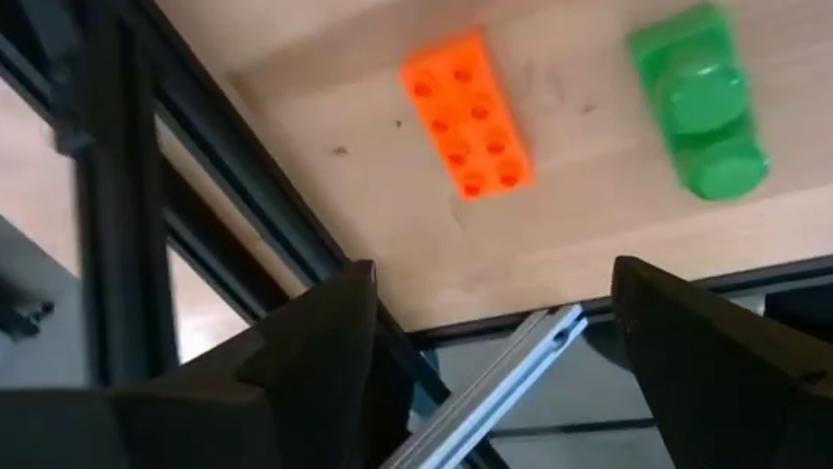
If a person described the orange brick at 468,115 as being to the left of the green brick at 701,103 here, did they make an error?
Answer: No.
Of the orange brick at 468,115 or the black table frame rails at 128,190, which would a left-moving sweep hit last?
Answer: The black table frame rails.
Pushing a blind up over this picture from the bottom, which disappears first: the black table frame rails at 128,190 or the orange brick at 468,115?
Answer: The black table frame rails.
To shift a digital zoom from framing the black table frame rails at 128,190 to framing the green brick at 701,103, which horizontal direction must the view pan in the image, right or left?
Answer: Right.
